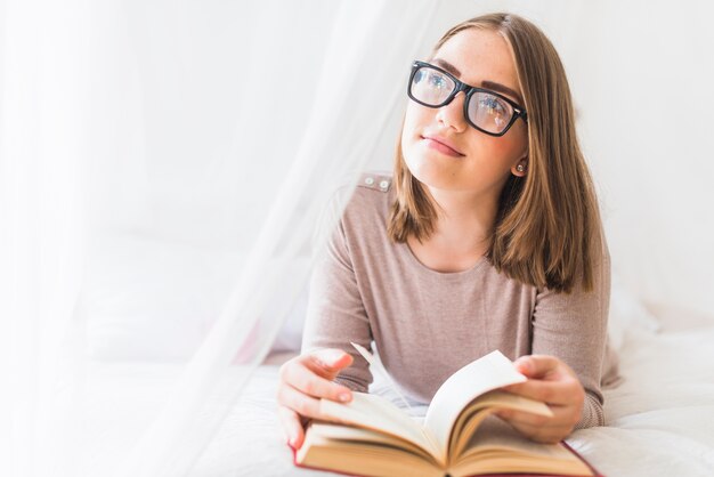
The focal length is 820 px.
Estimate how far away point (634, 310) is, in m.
1.96
